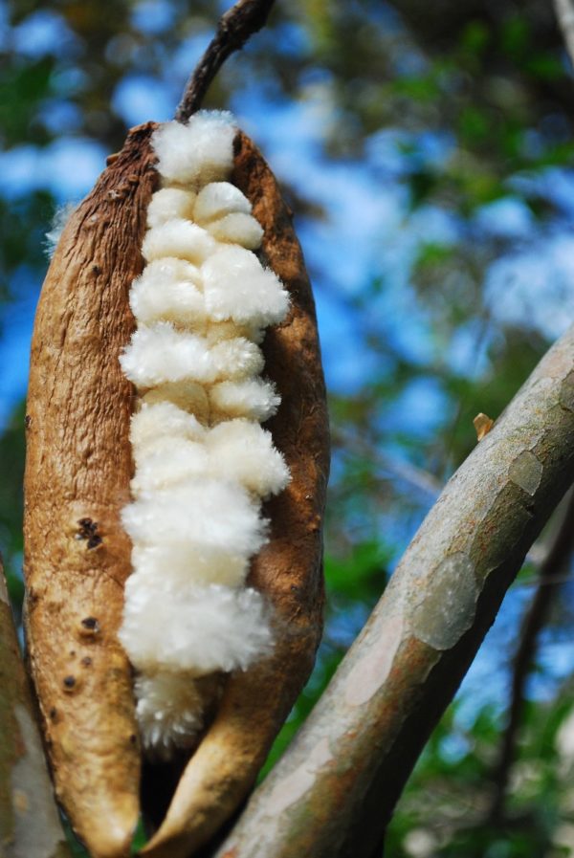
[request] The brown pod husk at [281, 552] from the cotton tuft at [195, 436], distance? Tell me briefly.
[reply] Around 26 millimetres, point to point.
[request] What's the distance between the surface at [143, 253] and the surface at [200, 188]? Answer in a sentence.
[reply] That's roughly 19 millimetres.
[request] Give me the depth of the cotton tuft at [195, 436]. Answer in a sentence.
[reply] I'd estimate 254 millimetres.
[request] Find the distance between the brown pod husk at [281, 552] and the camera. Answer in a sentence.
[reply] I'd say 249 millimetres.
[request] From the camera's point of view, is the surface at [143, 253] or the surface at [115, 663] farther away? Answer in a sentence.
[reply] That's the surface at [143, 253].
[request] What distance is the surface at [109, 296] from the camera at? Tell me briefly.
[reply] About 260 millimetres.
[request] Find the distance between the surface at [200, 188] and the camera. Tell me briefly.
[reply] 278 millimetres from the camera.
